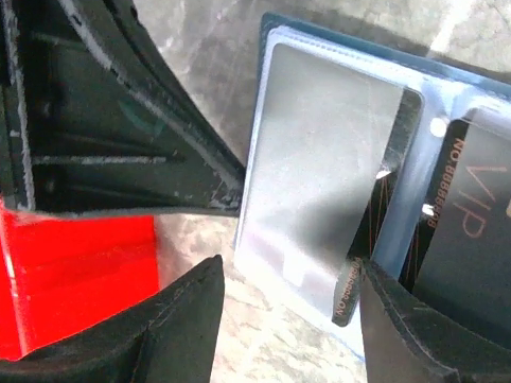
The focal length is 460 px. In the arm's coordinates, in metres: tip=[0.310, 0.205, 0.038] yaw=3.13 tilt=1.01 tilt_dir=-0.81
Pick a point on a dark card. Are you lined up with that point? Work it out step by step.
Dark card: pixel (368, 234)
Going straight down, the gripper lands at: (316, 260)
Error right in the image ≈ 0.021 m
Error up in the image ≈ 0.013 m
Image right, in the arm's axes = (cos(yaw), sin(yaw)) = (cos(3.13), sin(3.13)) = (-1.000, 0.012)
Image up, in the arm's axes = (-sin(yaw), cos(yaw)) = (-0.012, -1.000)
Move = error right × image right + error up × image up = 0.021 × (-1.000, 0.012) + 0.013 × (-0.012, -1.000) = (-0.021, -0.013) m
Target = tip + move = (0.310, 0.205) + (-0.021, -0.013) = (0.289, 0.192) m
Length of the move = √((-0.021)² + (-0.013)²) = 0.025 m
Lined up (within 0.02 m)? 0.025 ≥ 0.02, so no
